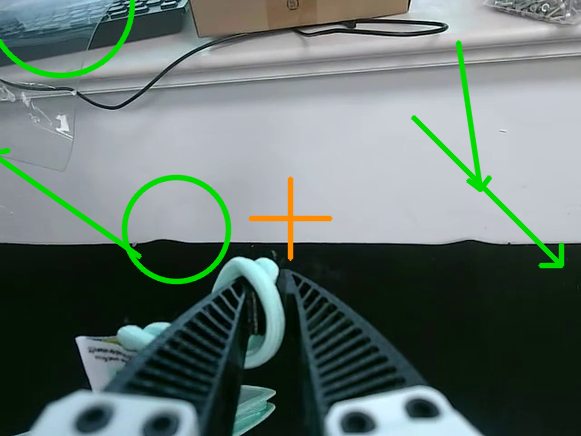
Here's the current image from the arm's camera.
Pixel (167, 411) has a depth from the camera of 0.074 m.
